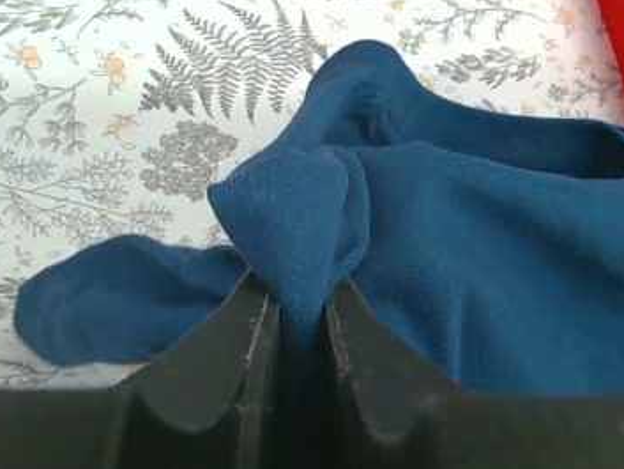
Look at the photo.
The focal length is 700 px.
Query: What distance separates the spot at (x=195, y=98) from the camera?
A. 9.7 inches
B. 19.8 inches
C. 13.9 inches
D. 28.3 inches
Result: B
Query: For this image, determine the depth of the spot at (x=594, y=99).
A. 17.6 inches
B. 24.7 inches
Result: B
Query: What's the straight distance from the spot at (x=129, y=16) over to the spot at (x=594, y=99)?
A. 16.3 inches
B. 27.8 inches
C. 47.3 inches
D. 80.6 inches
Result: A
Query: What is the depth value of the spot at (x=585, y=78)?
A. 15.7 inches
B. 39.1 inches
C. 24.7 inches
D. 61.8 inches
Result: C
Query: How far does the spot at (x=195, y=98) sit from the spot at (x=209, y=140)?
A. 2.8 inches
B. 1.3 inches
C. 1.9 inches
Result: B
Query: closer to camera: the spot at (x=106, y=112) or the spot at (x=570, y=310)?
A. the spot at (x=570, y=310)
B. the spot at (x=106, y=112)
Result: A
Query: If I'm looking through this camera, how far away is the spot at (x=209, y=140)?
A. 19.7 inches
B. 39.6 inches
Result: A
